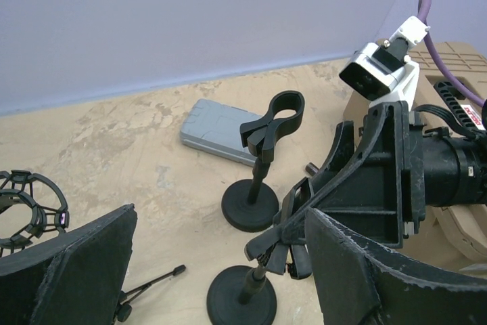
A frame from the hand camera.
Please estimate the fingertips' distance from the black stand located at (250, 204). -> 15.8 inches away.
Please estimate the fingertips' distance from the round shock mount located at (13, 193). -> 9.4 inches away.
